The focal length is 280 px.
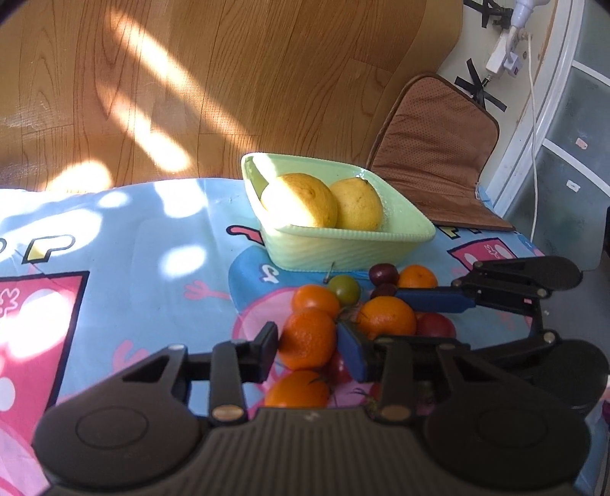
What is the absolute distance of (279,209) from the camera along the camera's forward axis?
8.82 inches

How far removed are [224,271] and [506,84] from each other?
728 millimetres

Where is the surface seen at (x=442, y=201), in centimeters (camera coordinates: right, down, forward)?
(25.4, -11.8, 50.3)

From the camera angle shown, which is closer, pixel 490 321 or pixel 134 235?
pixel 134 235

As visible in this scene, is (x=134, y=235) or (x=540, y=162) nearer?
(x=134, y=235)

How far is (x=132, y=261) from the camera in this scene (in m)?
0.198

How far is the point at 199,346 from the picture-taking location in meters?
0.162

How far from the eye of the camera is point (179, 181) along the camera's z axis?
0.997 ft

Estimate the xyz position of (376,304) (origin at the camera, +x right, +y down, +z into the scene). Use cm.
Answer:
(4.4, 2.8, 18.7)

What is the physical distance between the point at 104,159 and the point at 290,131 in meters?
0.268

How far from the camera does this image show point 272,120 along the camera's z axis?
363 mm

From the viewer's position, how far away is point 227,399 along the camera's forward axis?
0.065 metres

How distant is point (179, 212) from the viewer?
26.3cm

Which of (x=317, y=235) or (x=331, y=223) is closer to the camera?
(x=317, y=235)

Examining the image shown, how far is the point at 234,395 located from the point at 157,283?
155mm

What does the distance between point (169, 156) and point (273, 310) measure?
0.892 feet

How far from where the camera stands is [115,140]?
0.279 metres

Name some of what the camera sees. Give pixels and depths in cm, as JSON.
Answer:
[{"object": "wood-pattern sheet", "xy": [190, 76], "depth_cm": 26.8}, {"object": "orange", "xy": [309, 340], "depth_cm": 15.0}, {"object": "cloth", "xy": [114, 248], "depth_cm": 20.1}, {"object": "pale green bowl", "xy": [343, 252], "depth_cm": 23.0}, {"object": "brown cushion", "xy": [438, 153], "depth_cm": 50.5}]
